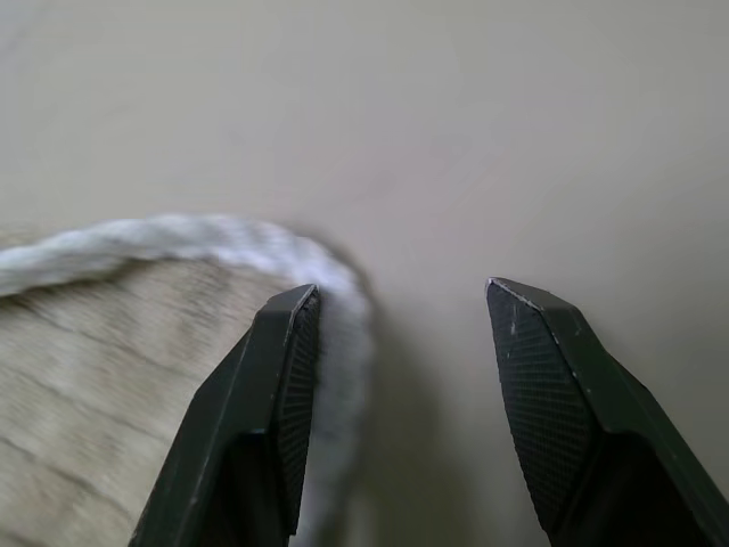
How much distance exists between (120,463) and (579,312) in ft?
0.303

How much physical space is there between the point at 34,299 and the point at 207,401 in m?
0.067

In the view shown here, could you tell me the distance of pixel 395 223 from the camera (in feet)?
0.364

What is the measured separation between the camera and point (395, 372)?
0.094 metres

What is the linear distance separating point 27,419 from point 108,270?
1.38 inches

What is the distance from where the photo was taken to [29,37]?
159 millimetres

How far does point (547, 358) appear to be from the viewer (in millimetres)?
72

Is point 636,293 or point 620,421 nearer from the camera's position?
point 620,421

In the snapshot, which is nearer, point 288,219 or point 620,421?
point 620,421

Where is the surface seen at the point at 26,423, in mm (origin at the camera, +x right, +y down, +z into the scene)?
(-70, 32, 94)

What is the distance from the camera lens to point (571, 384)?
0.210 feet

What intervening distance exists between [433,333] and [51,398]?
84 mm

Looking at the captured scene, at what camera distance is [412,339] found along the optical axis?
9.7cm

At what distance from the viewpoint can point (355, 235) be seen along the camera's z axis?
11.0 cm

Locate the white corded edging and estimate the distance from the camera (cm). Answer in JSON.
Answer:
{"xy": [172, 244], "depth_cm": 10.5}

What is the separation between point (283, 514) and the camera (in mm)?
65

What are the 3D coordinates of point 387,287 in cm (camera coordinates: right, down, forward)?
(0.7, 0.4, 10.3)

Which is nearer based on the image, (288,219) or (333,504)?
(333,504)
